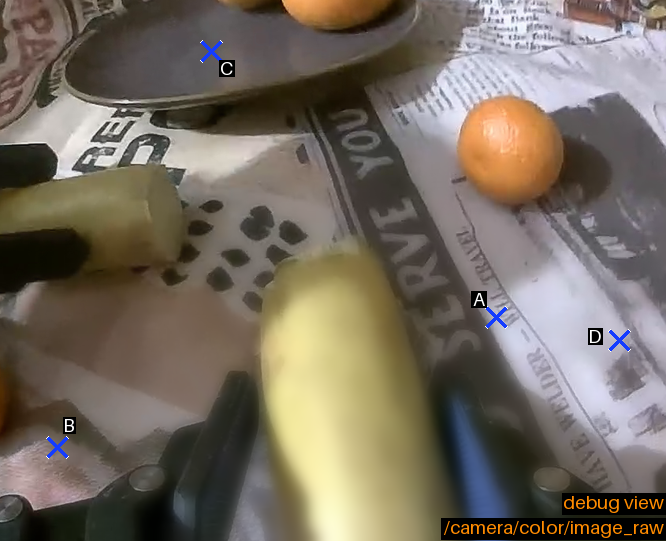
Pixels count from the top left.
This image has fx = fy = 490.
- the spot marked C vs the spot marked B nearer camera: the spot marked B
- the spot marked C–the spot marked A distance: 21 centimeters
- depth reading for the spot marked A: 14 centimeters
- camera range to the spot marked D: 12 centimeters
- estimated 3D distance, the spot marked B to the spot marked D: 17 centimeters
